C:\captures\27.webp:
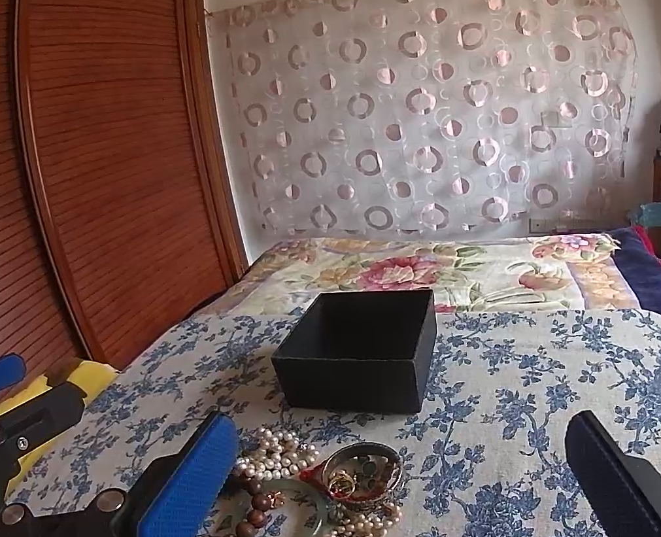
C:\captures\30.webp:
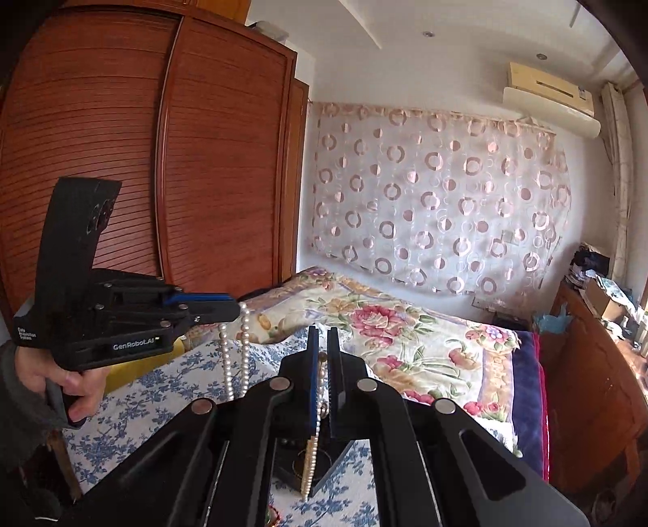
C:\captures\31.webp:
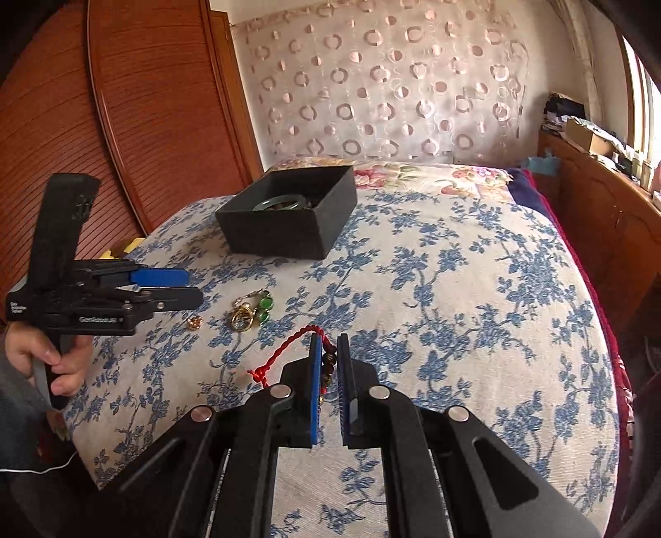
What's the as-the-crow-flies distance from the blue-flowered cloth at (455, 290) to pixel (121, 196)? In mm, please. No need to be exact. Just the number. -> 1091
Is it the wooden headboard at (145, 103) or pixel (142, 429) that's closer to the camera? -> pixel (142, 429)
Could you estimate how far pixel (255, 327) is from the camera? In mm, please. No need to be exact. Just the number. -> 203
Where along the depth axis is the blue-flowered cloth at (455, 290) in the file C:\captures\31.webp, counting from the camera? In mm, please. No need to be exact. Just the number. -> 197
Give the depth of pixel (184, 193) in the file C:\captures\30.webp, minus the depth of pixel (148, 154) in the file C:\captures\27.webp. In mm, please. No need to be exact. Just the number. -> -321
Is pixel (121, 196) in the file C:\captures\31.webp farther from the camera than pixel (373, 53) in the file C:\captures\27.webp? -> no
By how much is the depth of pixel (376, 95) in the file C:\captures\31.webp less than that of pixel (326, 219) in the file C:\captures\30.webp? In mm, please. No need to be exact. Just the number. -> 740
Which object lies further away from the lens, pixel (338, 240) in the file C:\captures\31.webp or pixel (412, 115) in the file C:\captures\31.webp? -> pixel (412, 115) in the file C:\captures\31.webp
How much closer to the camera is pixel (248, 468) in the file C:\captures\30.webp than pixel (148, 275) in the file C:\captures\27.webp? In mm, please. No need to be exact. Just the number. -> 1127
